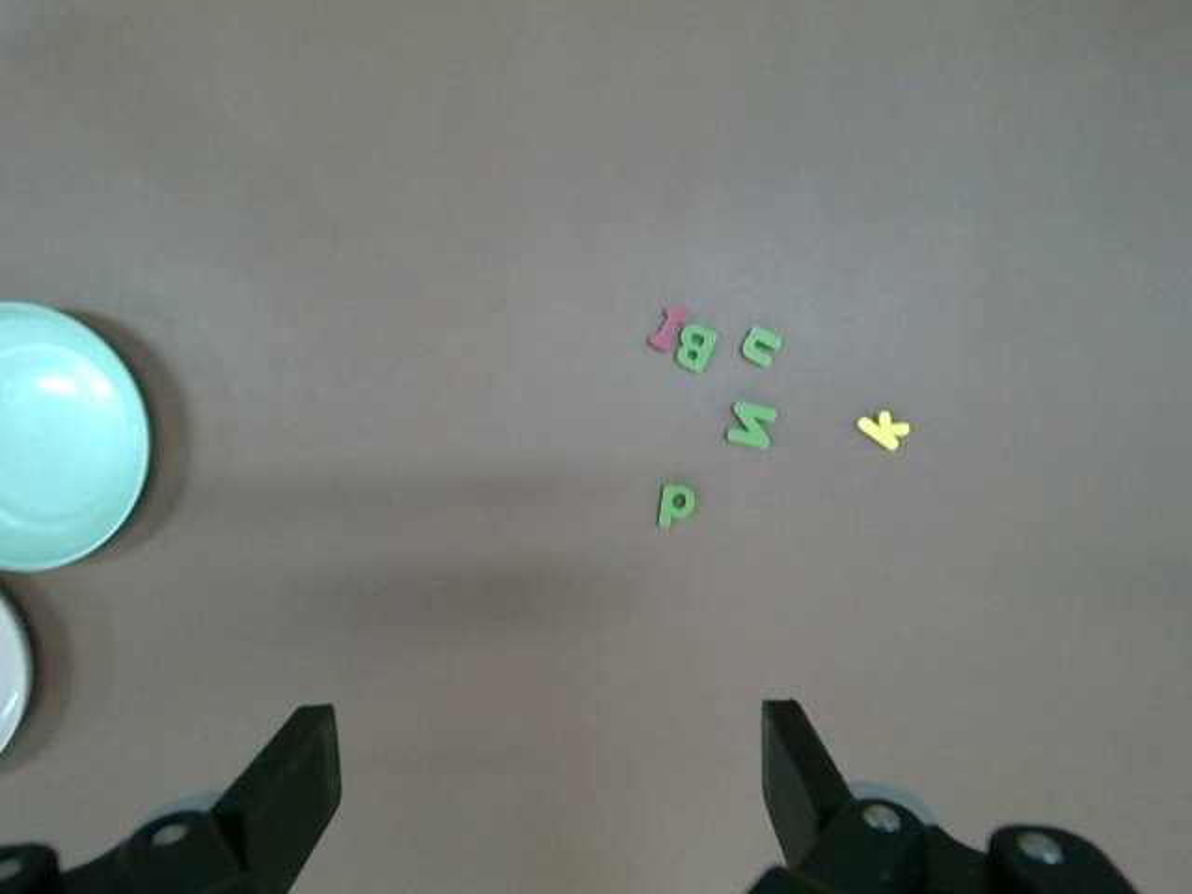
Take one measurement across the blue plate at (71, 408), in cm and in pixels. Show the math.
True size ~ 17.8 cm
Edges: (74, 321), (74, 559)
Size in pixels = 559 - 321 = 238 px
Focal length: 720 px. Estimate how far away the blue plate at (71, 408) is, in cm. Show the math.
Distance from the camera = focal length * true size / size in pixels = 720 * 17.8 / 238 = 53.8 cm
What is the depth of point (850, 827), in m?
0.103
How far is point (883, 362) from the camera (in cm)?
52.6
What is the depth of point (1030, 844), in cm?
9.5
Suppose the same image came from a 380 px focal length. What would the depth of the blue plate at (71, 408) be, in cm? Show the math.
Distance from the camera = focal length * true size / size in pixels = 380 * 17.8 / 238 = 28.4 cm
